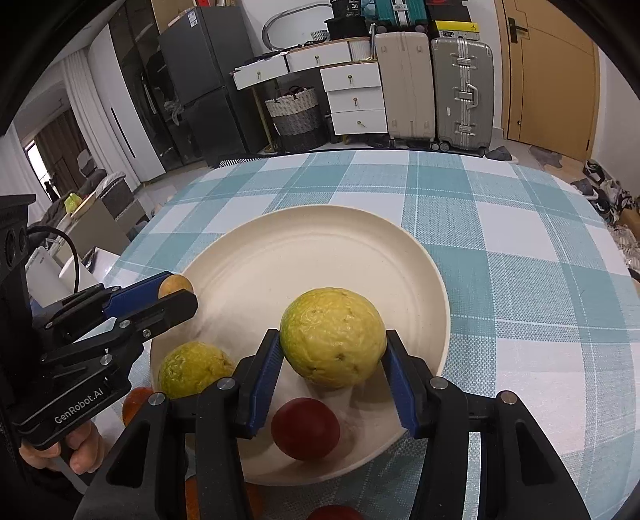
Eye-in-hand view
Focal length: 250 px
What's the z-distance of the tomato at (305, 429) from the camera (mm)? about 89 mm
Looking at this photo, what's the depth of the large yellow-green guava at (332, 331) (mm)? about 96 mm
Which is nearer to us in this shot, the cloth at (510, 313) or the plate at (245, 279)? the cloth
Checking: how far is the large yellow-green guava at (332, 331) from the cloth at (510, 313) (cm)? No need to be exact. about 12 cm
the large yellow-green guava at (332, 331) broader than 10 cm no
